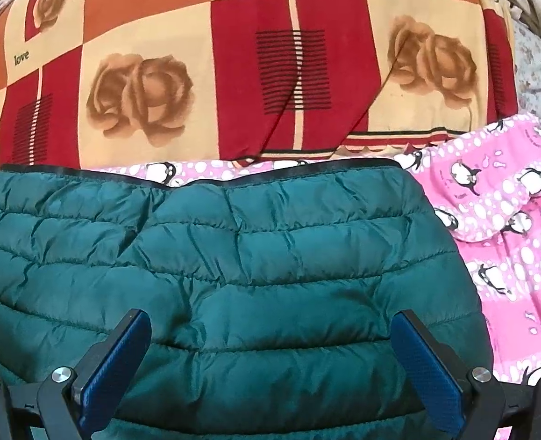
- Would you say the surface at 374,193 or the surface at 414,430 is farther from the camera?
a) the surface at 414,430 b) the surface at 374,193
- b) the surface at 374,193
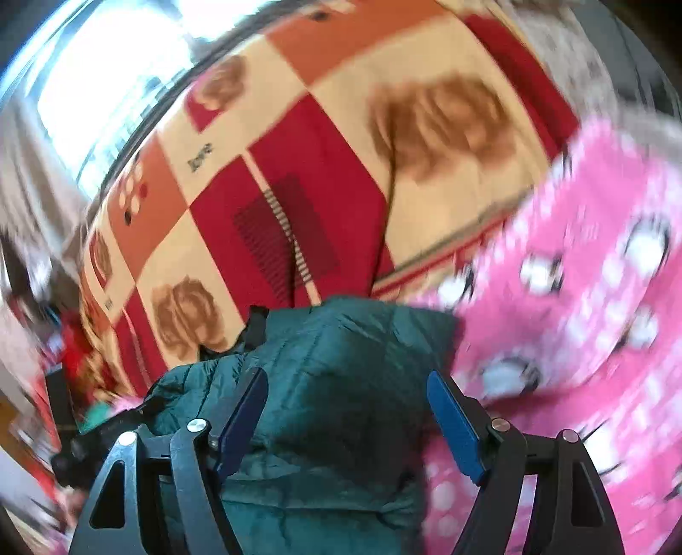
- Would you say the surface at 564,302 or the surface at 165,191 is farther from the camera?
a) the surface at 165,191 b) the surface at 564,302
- a) the surface at 165,191
